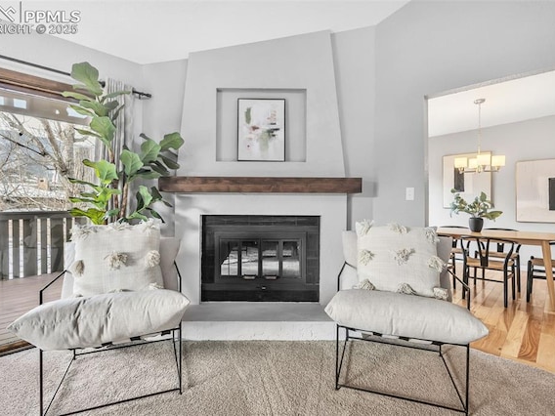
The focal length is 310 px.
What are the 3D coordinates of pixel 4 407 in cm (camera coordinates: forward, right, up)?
(161, -147, -107)

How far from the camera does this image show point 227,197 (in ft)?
9.49

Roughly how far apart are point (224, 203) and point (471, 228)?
323 centimetres

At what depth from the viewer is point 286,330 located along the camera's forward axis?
8.01ft

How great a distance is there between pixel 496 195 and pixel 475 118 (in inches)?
55.0

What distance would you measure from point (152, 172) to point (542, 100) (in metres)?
4.90

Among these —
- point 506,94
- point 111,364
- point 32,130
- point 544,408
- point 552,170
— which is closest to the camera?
point 544,408

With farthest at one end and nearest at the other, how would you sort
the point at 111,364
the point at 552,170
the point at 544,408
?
the point at 552,170
the point at 111,364
the point at 544,408

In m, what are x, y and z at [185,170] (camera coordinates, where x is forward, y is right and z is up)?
(2.88, -0.88, 0.36)

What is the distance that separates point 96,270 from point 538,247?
5906mm

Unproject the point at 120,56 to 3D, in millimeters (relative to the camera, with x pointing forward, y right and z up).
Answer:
(2846, -1477, 1428)

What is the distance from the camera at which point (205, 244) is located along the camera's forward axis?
295 cm

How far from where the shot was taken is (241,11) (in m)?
2.53

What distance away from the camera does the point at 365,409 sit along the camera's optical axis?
1.65 meters

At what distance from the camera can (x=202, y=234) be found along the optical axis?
9.62 ft

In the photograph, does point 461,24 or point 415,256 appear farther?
point 461,24

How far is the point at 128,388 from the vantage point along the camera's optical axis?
1806mm

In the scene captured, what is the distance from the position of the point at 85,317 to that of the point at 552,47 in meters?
3.37

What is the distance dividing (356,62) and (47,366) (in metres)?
3.54

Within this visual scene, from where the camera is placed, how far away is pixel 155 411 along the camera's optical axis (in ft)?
5.23

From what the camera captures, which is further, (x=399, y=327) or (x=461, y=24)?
(x=461, y=24)

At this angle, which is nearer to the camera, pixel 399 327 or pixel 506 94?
pixel 399 327

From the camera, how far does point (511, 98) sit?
157 inches
